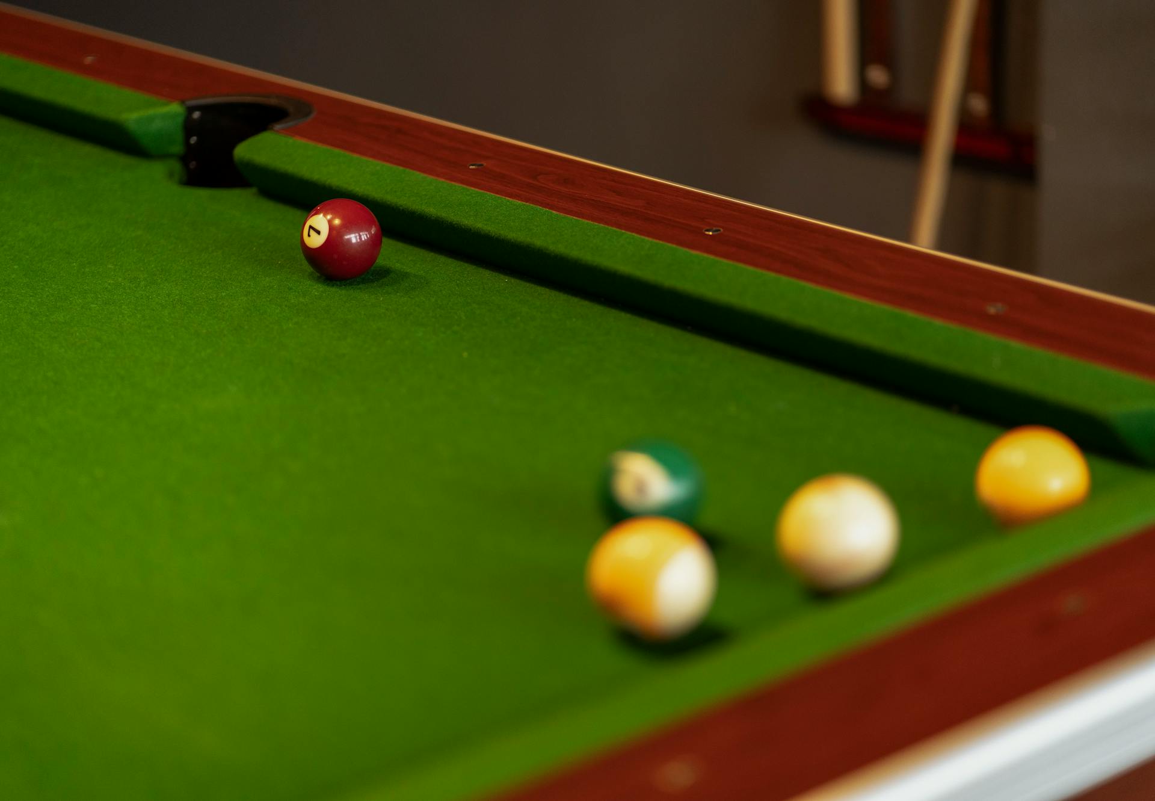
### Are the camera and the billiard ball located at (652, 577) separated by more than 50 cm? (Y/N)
Y

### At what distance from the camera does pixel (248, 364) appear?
122.5 cm

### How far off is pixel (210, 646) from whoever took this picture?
91.8 cm

